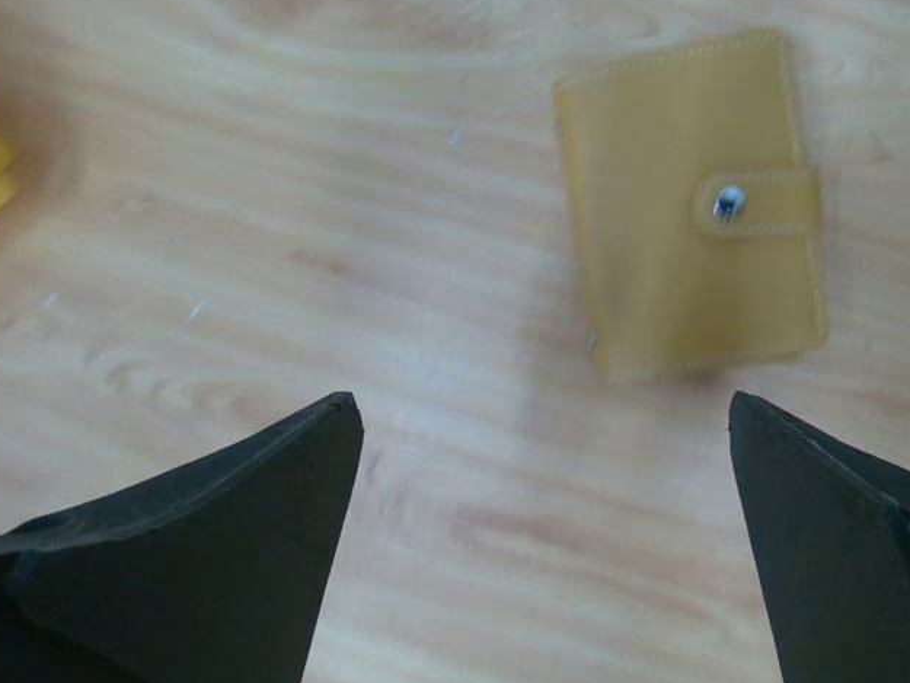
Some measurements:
How far is the card holder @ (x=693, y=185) laterally from where the fingertips are, in millimeters? A rough figure will do.
54 millimetres to the right, approximately.

What's the remaining forward stroke to the card holder, in millimeters? A rough figure will do.
Approx. 86 millimetres.

